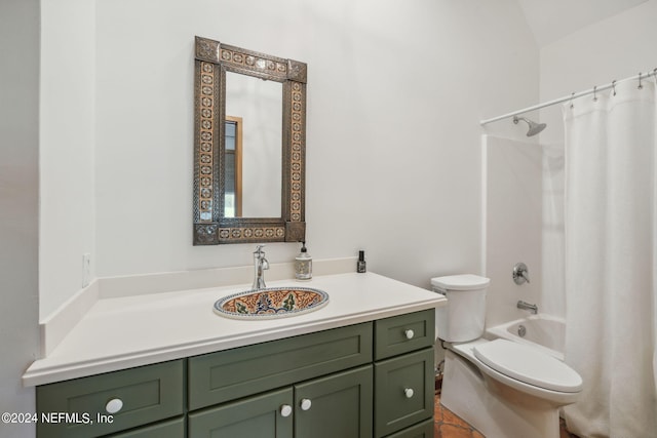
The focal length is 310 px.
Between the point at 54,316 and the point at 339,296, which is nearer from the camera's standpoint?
the point at 54,316

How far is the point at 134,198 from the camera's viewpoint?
1.28m

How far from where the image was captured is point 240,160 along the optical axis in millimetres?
1453

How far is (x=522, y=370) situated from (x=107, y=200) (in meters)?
2.00

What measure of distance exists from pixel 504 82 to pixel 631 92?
950mm

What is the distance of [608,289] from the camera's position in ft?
5.32

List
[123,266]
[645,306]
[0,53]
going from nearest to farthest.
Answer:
[0,53] < [123,266] < [645,306]

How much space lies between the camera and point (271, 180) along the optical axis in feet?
5.03

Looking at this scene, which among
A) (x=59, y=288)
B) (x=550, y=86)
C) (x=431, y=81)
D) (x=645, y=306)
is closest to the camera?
(x=59, y=288)

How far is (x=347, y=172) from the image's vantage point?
5.75ft

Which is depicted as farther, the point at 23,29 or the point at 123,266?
the point at 123,266

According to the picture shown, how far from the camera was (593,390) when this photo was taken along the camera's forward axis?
1.64 metres

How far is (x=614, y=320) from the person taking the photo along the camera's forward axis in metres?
1.56

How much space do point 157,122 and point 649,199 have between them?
2393 mm

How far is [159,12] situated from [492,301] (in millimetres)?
2607

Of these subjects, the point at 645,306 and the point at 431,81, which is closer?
the point at 645,306

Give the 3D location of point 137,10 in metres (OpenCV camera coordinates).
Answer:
(-0.79, -0.86, 1.27)

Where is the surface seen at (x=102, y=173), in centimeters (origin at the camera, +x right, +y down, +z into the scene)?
(-90, -18, 122)

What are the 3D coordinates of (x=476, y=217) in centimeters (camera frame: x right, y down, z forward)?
(109, -1, 227)

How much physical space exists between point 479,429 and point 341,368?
119 centimetres

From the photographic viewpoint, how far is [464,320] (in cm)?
185

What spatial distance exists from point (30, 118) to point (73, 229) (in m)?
0.38

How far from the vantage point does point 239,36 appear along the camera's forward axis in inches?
57.6
